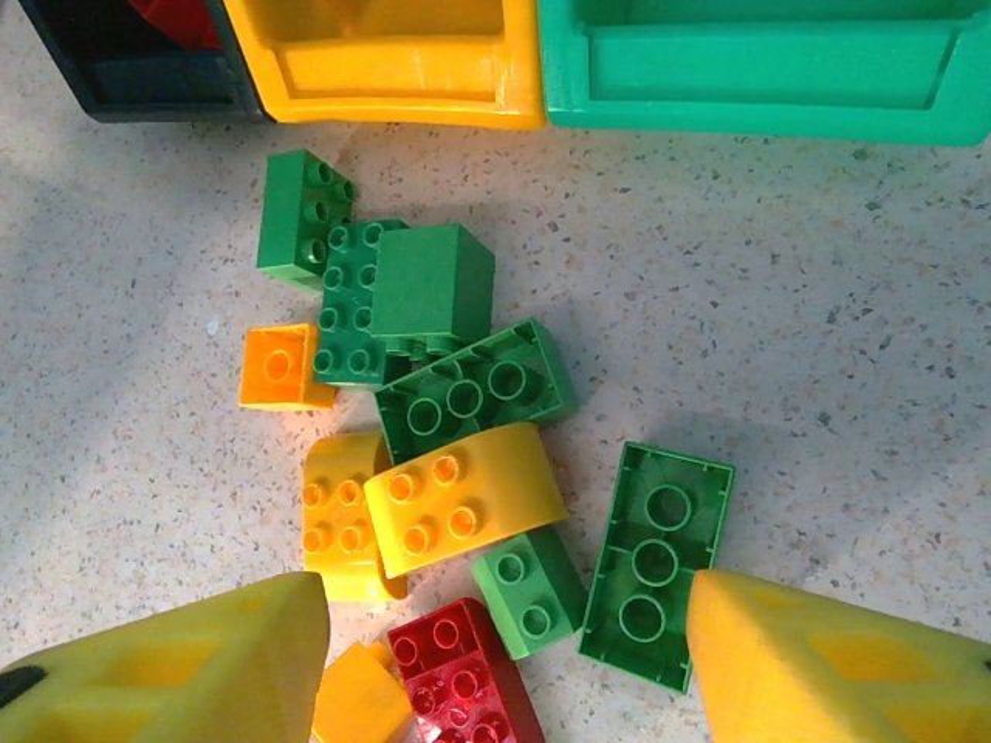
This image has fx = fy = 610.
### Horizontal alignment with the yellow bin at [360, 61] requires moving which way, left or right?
Left.

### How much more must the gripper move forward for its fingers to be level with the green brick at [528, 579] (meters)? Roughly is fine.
0.06m.

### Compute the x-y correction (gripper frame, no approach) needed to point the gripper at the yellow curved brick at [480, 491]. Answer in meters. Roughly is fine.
0.01m left, then 0.04m down.

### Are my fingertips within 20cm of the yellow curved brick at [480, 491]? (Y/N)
Y.

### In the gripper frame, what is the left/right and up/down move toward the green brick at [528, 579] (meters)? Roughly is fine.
0.01m right, then 0.06m down.

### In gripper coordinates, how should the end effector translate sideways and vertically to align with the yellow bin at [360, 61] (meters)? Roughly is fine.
0.05m left, then 0.08m up.

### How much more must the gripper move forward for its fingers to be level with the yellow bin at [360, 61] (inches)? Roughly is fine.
7in.

